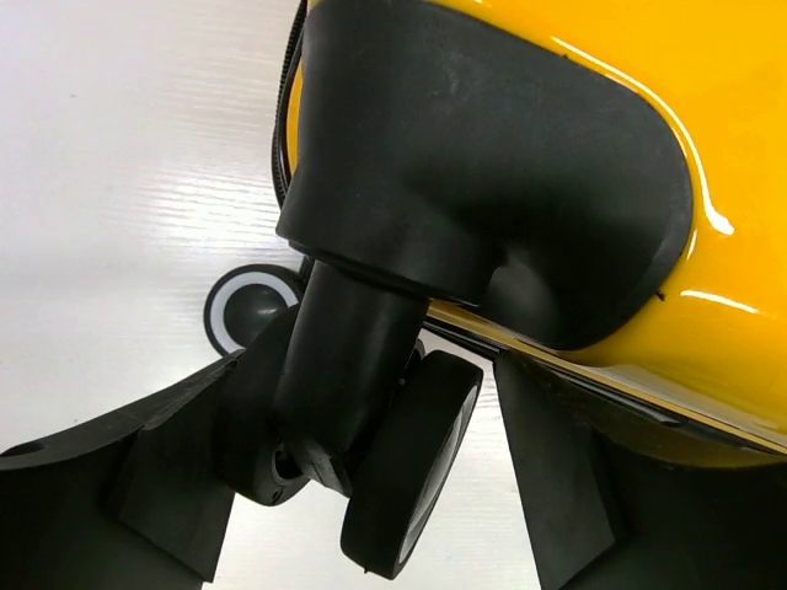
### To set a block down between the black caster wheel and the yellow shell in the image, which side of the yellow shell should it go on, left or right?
left

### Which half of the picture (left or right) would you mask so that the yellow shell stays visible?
left

